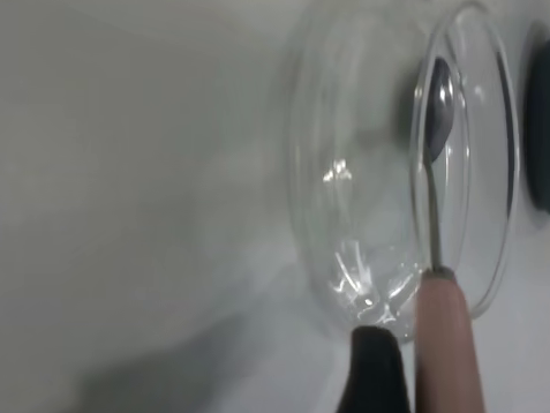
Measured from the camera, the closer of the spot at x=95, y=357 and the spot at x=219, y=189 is the spot at x=95, y=357.
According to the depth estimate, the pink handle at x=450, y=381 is 4.1 in from the camera.
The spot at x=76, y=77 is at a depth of 4.0 in.
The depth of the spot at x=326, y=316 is 6.5 in.
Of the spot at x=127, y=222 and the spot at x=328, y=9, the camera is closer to the spot at x=127, y=222.
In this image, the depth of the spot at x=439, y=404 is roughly 3.9 in.
